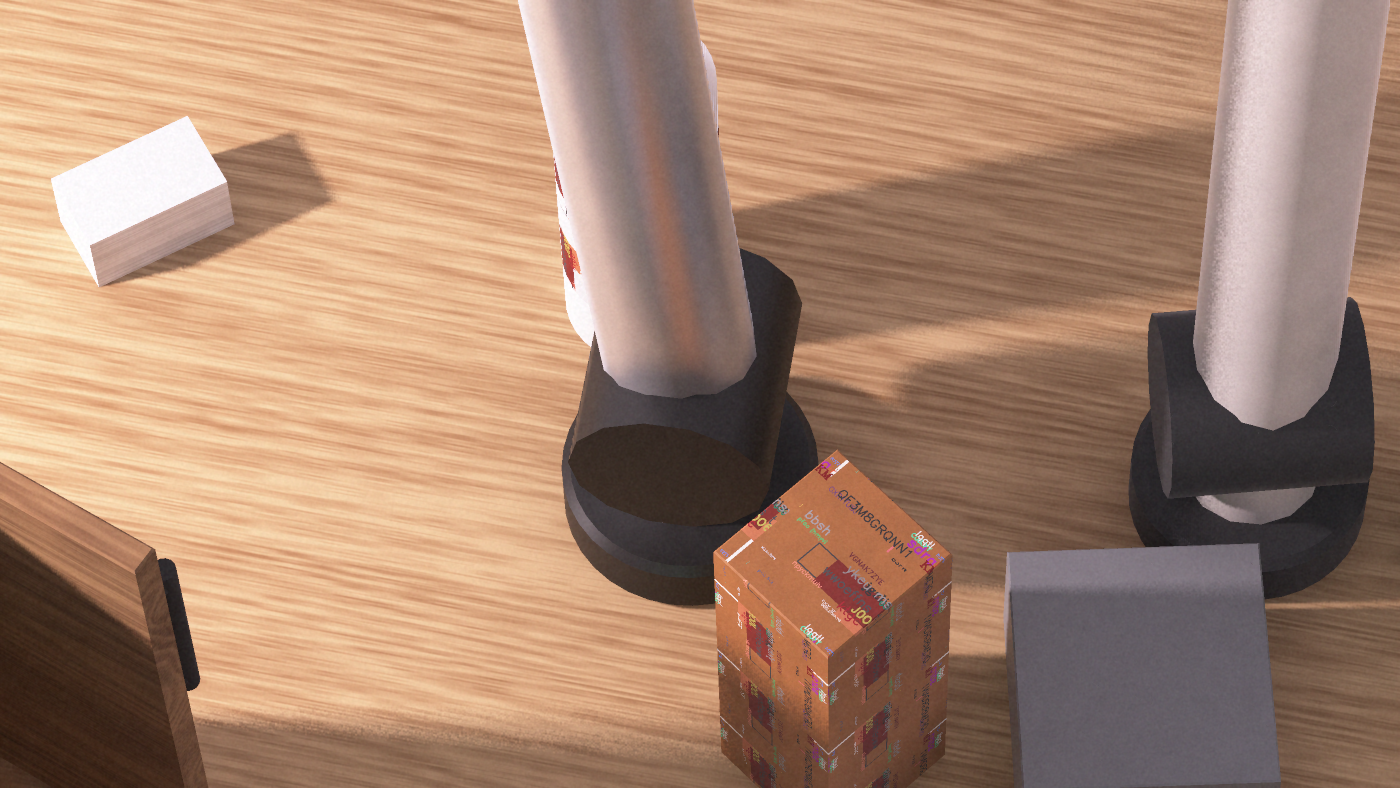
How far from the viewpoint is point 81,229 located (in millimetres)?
2620

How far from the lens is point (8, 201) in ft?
8.77

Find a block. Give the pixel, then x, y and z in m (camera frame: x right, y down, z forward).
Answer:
[143,201], at (-0.265, -0.092, 2.627)

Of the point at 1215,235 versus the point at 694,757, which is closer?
the point at 1215,235

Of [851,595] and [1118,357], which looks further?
[1118,357]

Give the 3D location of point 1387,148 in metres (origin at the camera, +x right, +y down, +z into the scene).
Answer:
(0.333, -0.119, 2.672)

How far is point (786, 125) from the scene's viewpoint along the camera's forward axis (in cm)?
268.7

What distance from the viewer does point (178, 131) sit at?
264.7 centimetres

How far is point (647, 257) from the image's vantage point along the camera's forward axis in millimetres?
2336

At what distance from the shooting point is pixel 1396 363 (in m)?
2.61

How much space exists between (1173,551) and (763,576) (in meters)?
0.24

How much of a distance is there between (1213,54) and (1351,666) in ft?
1.12

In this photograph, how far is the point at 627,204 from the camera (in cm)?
230.2

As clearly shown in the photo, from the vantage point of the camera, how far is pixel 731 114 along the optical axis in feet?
8.83

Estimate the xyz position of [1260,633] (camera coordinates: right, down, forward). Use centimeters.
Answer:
(25.1, 10.7, 246.8)

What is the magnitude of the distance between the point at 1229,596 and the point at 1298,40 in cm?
36.4

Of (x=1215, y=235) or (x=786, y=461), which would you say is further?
(x=786, y=461)

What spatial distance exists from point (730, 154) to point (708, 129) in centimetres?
38.2
